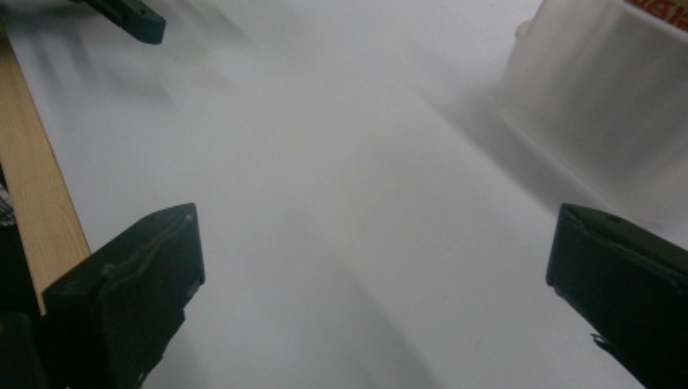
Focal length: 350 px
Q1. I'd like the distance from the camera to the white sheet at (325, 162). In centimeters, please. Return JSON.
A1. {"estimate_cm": 21.5}

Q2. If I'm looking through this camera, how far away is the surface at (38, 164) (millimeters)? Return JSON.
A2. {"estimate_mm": 204}

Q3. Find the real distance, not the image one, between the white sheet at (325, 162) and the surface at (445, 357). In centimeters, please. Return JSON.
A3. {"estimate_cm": 12.2}

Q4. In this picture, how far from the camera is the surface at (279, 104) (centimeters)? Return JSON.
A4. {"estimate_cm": 24.1}

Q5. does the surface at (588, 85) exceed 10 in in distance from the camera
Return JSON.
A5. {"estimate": false}

